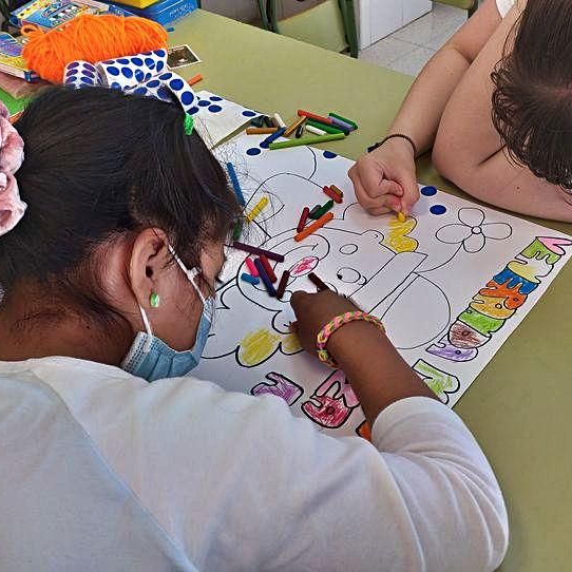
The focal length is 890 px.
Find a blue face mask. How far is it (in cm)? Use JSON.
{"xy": [160, 353], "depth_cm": 80.7}
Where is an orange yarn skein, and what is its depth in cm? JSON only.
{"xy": [89, 42], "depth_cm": 129.5}
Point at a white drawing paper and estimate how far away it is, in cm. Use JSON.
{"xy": [381, 271], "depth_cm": 97.5}
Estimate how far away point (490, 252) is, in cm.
98.9
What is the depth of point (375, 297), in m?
0.944
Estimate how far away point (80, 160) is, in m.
0.704
